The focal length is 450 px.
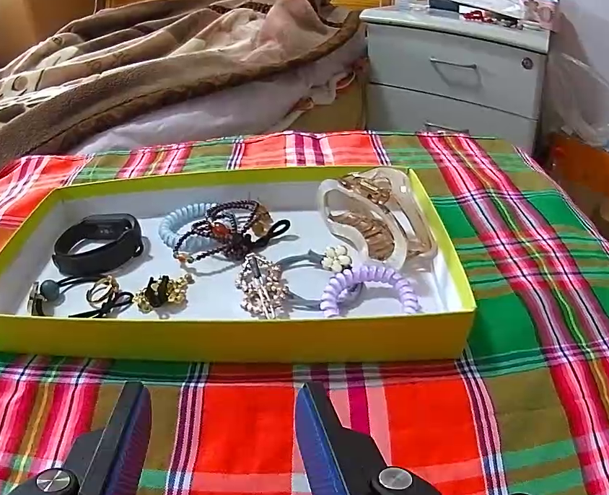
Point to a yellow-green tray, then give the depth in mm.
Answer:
[216, 343], 200 mm

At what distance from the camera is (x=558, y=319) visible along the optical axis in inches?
9.11

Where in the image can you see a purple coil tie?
(369,291)

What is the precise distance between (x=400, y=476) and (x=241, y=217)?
0.24 m

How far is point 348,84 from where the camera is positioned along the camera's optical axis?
3.107ft

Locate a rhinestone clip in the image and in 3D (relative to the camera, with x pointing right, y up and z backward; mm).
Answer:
[261,285], at (-23, -21, -243)

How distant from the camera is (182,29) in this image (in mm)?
1060

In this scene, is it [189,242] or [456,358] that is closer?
[456,358]

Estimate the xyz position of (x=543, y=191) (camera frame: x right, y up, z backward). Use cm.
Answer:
(21.4, 5.2, -35.1)

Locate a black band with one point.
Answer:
(98, 243)

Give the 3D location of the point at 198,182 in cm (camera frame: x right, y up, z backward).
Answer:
(-7.6, 4.8, -31.6)

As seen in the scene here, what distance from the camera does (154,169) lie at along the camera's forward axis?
1.277ft

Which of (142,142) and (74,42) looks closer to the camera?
(142,142)

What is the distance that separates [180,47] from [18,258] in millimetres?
945

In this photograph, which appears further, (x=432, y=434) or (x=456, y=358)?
(x=456, y=358)

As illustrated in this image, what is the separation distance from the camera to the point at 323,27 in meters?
0.88

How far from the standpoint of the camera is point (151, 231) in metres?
0.31

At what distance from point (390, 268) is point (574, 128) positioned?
3.271ft

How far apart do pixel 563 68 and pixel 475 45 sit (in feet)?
1.09

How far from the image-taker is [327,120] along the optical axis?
0.91m

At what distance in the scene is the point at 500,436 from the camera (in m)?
0.17
